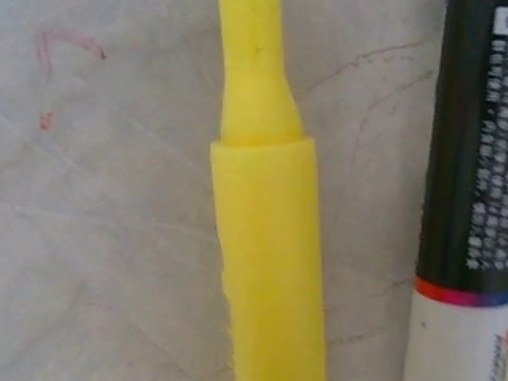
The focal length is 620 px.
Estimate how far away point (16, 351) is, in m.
0.10
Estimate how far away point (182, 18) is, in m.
0.09
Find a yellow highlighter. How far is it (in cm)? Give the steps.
Pixel: (264, 163)
Edges: (223, 281), (320, 276)
Span in pixels = sqrt((320 - 223)^2 + (281 - 276)^2) = 97 px
Real span: about 1.4 cm
Distance from the camera = focal length * real span / span in pixels = 620 * 1.4 / 97 = 8.9 cm
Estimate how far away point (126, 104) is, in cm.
9.1
